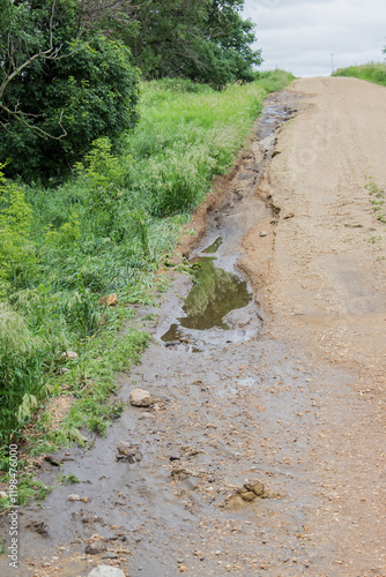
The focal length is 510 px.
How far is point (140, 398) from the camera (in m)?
4.730
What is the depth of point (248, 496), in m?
3.492
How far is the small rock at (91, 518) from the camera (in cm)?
328.9
